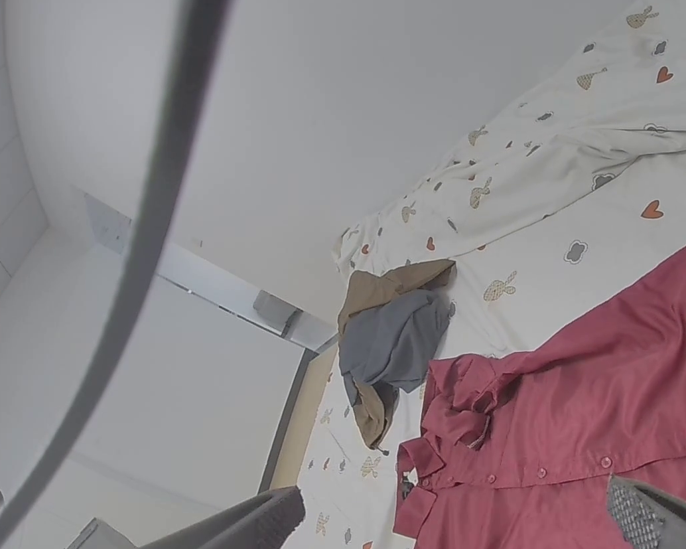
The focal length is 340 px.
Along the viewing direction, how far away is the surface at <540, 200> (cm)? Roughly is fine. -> Approx. 61 cm
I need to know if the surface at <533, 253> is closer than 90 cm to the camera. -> Yes
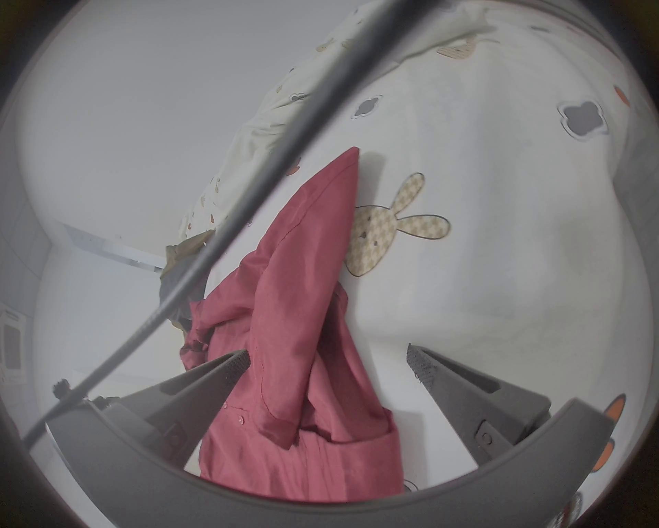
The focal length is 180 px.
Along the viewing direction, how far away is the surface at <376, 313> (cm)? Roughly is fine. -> Approx. 11 cm
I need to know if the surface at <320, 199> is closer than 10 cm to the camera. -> No
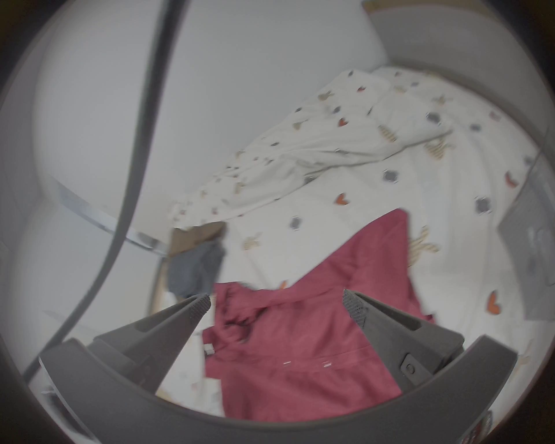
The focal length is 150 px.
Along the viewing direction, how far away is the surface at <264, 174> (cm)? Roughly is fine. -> Approx. 53 cm
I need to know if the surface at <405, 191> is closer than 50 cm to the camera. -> Yes
